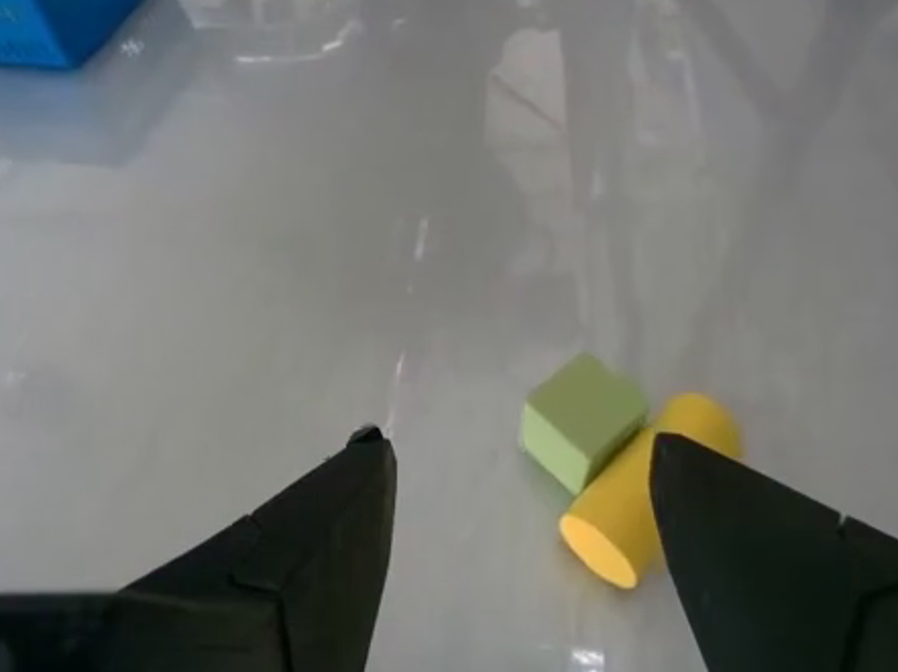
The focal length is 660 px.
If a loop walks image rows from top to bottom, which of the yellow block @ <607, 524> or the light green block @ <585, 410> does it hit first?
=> the light green block
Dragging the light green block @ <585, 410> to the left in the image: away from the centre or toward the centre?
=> toward the centre
